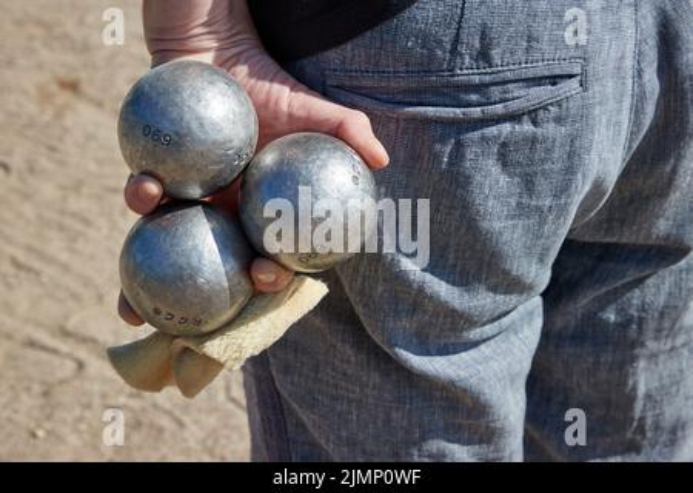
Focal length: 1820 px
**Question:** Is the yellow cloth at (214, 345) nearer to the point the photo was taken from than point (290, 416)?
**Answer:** yes

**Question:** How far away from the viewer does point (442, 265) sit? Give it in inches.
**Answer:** Approximately 41.4 in.

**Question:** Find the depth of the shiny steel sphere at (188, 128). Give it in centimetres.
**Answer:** Looks like 95.8 cm.

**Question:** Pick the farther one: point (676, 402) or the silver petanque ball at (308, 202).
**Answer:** My answer is point (676, 402).

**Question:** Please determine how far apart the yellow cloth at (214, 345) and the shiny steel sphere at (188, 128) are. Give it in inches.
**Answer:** About 4.6 in apart.

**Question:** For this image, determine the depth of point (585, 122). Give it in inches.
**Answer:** Around 39.8 in.

